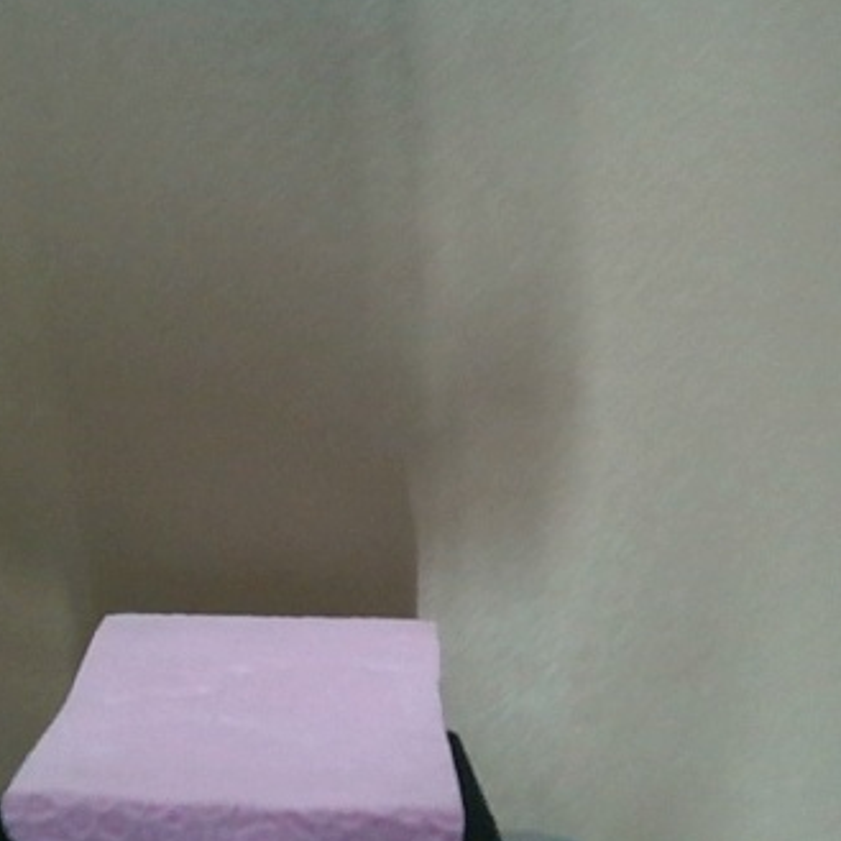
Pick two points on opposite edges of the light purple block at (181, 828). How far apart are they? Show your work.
True span ≈ 5.6 cm
Edge pixels: (6, 828), (461, 828)
Span in the image = 461 − 6 = 455 px
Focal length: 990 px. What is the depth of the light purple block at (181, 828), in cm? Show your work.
Distance = focal length × true span ÷ span in the image = 990 × 5.6 ÷ 455 = 12.2 cm
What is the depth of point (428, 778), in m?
0.124
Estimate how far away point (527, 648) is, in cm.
19.3
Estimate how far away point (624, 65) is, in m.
0.172
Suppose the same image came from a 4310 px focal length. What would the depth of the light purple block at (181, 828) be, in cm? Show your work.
Distance = focal length × true span ÷ span in the image = 4310 × 5.6 ÷ 455 = 53.0 cm
